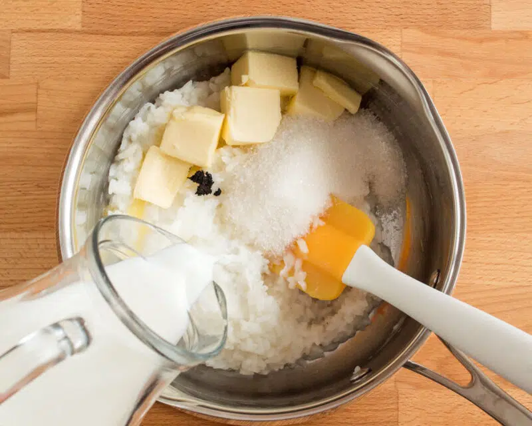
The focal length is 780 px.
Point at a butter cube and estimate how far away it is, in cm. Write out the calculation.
Location: (266, 72)
Opposite edges: (231, 67), (296, 76)
Apparent span = √((296 - 231)² + (76 - 67)²) = 66 px
Real span ≈ 3.4 cm
Depth = focal length · real span / apparent span = 780 · 3.4 / 66 = 40.2 cm
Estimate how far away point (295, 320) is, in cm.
40.5
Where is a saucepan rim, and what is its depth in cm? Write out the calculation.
Location: (303, 29)
Opposite edges: (133, 62), (419, 345)
Apparent span = √((419 - 133)² + (345 - 62)²) = 402 px
Real span ≈ 18.7 cm
Depth = focal length · real span / apparent span = 780 · 18.7 / 402 = 36.3 cm
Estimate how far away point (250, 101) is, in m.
0.39
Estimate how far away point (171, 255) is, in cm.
33.9
